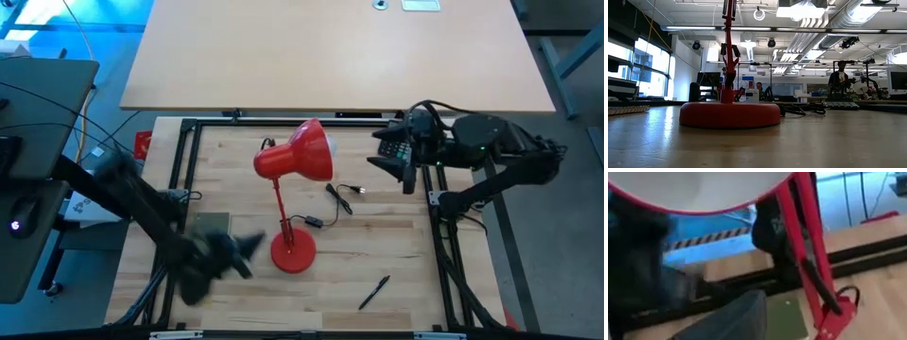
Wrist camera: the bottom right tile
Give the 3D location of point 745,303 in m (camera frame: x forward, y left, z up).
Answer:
(0.098, 0.003, -0.012)

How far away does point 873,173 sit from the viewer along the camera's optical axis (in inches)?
110.22

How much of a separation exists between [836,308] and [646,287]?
0.681 feet

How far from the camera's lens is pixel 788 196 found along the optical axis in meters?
0.28

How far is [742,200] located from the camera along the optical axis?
0.740 feet

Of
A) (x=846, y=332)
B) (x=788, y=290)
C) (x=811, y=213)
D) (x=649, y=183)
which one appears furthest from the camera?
(x=788, y=290)

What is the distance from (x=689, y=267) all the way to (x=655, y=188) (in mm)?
769

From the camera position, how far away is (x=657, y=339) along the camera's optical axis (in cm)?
81.5

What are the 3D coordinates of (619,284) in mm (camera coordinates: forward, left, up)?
(420, 138, -29)

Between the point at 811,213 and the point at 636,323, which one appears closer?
the point at 811,213

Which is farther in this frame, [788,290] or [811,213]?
[788,290]

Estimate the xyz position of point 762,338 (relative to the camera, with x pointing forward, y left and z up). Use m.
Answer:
(0.103, -0.002, -0.022)

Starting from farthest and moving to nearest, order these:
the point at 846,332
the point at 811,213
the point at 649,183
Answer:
1. the point at 846,332
2. the point at 811,213
3. the point at 649,183

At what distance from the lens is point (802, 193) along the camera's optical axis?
11.01 inches

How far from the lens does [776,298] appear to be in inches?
31.75

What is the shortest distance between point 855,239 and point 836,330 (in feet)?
1.95

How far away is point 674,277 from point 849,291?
420 mm

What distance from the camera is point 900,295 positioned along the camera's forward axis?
73.0 cm

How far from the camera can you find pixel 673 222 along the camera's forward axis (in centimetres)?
48.6

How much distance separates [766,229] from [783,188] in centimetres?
44.1

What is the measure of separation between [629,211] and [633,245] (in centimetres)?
5.6

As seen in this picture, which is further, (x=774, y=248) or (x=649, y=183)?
(x=774, y=248)

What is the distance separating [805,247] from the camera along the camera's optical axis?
0.32 metres
